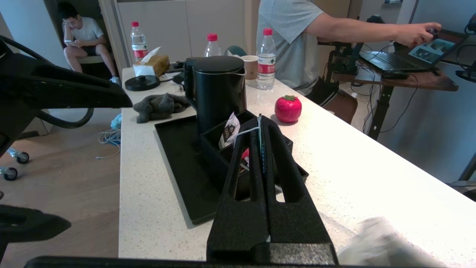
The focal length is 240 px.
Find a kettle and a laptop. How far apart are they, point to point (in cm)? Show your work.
Kettle: pixel (215, 94), depth ≈ 54.2 cm
Laptop: pixel (414, 60), depth ≈ 126.4 cm
Offset across the image ≈ 101.4 cm
Depth offset = 126.4 − 54.2 = 72.2 cm
Total distance = √(offset across the image² + depth offset²) = √(101.4² + 72.2²) = 124.5 cm
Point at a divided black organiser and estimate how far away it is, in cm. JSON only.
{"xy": [199, 162], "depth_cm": 55.0}
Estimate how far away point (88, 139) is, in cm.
222.9
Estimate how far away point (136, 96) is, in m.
0.89
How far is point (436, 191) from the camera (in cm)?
45.3
